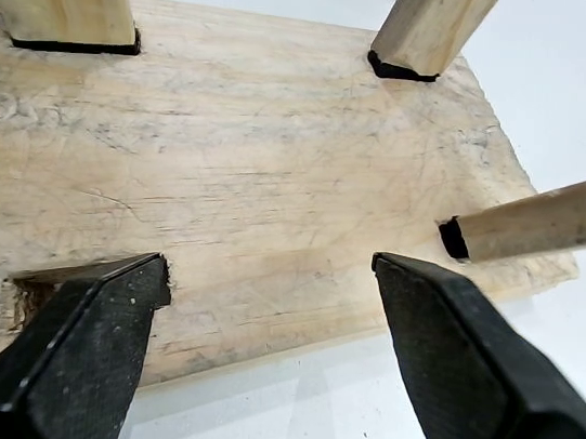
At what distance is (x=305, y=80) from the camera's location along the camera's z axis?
0.156 m

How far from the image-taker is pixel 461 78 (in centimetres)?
21.1

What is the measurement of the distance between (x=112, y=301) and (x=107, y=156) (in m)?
0.061

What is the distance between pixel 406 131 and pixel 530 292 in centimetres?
9.1

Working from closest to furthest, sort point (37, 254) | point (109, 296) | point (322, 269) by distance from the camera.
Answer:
point (109, 296), point (37, 254), point (322, 269)

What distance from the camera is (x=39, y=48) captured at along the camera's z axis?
12.0cm

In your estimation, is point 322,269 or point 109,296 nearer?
point 109,296

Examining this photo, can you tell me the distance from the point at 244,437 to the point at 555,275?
6.07 inches

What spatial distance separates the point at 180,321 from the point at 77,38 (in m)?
0.111

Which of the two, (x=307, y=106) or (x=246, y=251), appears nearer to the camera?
(x=246, y=251)

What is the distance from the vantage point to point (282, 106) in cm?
14.3

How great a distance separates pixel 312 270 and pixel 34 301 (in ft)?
0.277

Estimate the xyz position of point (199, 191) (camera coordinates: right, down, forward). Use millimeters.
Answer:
(-32, -9, 112)

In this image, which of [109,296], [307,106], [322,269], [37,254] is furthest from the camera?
[307,106]

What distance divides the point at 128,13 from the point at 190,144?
0.178 ft

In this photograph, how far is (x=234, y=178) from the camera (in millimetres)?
119

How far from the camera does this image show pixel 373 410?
0.407ft

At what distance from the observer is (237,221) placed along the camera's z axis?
112mm

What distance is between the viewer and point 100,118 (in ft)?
0.372

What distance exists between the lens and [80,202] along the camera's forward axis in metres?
0.099

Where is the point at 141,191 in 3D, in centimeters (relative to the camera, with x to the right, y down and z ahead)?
(-5.0, -0.9, 10.6)

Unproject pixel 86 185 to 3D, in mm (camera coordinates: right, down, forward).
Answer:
(-66, -11, 102)

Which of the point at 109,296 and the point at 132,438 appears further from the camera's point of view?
the point at 132,438
